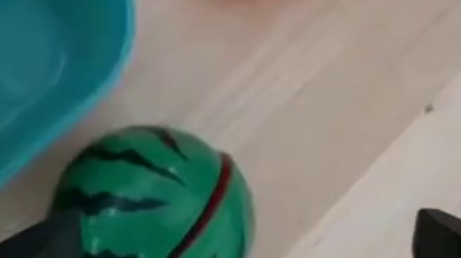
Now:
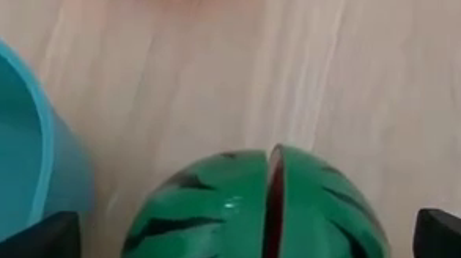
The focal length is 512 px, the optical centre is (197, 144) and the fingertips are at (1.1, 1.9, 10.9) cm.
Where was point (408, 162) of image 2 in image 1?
[271, 208]
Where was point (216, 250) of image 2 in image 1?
[170, 199]
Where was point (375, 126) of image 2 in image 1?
[269, 173]
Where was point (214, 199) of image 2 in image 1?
[183, 164]
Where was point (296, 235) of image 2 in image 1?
[217, 219]
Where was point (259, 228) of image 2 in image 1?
[202, 202]
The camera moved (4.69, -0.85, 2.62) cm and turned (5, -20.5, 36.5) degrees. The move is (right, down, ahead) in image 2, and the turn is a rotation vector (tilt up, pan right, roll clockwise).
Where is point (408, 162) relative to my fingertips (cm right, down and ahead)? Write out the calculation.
Same point in image 1: (271, 208)
Lens distortion: small
Corrected for the turn = (271, 208) rotated by (-5, 20.5, -36.5) degrees = (510, 135)
Disparity in x = 510 - 408 = 102 px
Pixels from centre = 510 - 197 = 313 px
Depth = (focal length · move right - pixels from centre · move ahead) / disparity = (512 · 4.69 - 313 · 2.62) / 102 = (2401.28 - 820.06) / 102 = 1581.22 / 102 = 15.5 cm
Right of the camera = (x - centre x) · depth / focal length = (408 - 197) · 15.5 / 512 = 6.4 cm
Down from the camera = (y - centre y) · depth / focal length = (162 - 144) · 15.5 / 512 = 0.5 cm
From the fingertips = (right, down, depth) - fingertips = (6.4, 0.5, 15.5) - (1.1, 1.9, 10.9) = (5.3, -1.4, 4.6) cm
If I closed now, would that point be between the fingertips? no
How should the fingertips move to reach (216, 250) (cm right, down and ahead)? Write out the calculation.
Same point in image 1: (170, 199)
Lens distortion: small
Corrected for the turn = (170, 199) rotated by (-5, 20.5, -36.5) degrees = (403, 193)
Disparity in x = 403 - 216 = 187 px
Pixels from centre = 403 - 197 = 206 px
Depth = (focal length · move right - pixels from centre · move ahead) / disparity = (512 · 4.69 - 206 · 2.62) / 187 = (2401.28 - 539.72) / 187 = 1861.56 / 187 = 10.0 cm
Right of the camera = (x - centre x) · depth / focal length = (216 - 197) · 10.0 / 512 = 0.4 cm
Down from the camera = (y - centre y) · depth / focal length = (250 - 144) · 10.0 / 512 = 2.1 cm
From the fingertips = (right, down, depth) - fingertips = (0.4, 2.1, 10.0) - (1.1, 1.9, 10.9) = (-0.7, 0.2, -0.9) cm
If I closed now, would that point be between the fingertips? yes
